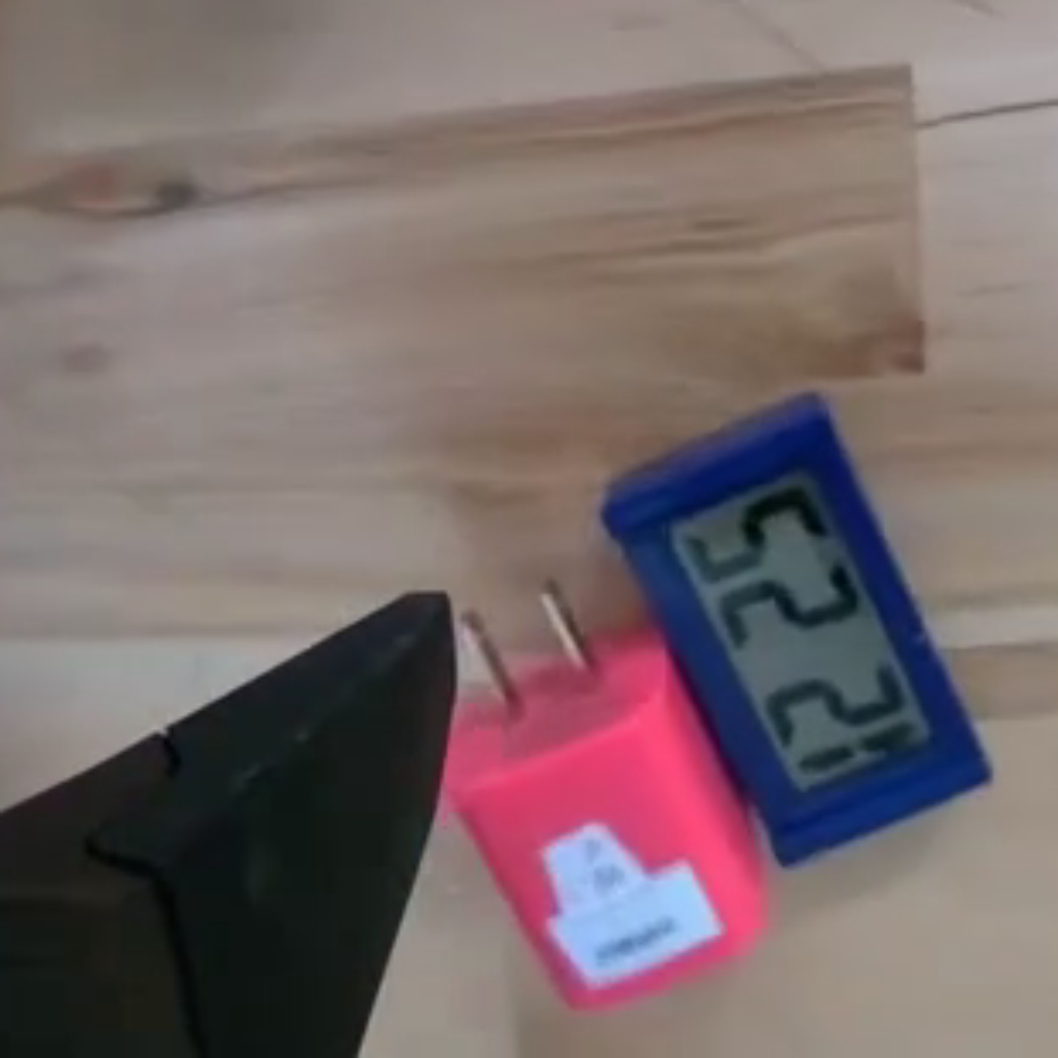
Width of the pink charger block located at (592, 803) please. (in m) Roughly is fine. 0.03 m
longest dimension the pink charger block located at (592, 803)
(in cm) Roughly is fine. 5 cm
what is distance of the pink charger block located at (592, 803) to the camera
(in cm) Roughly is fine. 14 cm
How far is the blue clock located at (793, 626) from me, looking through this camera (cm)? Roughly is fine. 16 cm
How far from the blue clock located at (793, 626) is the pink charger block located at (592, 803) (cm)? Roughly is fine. 4 cm
